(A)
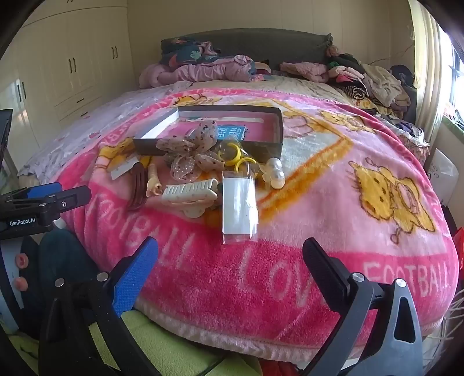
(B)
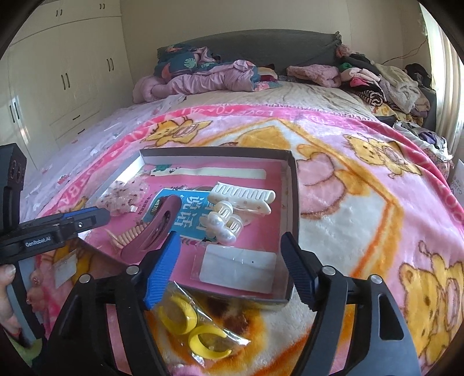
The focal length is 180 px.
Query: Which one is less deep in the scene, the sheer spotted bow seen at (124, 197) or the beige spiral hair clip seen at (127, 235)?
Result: the beige spiral hair clip
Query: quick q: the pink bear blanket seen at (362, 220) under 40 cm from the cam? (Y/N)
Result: Y
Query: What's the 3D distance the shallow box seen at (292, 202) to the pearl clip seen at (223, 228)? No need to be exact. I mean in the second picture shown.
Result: roughly 9 cm
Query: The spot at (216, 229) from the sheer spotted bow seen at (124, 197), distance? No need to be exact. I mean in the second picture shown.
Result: roughly 15 cm
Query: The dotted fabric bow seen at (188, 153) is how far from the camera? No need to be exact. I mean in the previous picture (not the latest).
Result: roughly 27 cm
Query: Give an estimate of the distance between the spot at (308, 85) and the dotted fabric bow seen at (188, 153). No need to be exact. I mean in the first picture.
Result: roughly 125 cm
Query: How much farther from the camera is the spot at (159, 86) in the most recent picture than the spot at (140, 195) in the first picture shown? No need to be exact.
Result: 95 cm
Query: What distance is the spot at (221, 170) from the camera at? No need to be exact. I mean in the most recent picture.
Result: roughly 30 cm
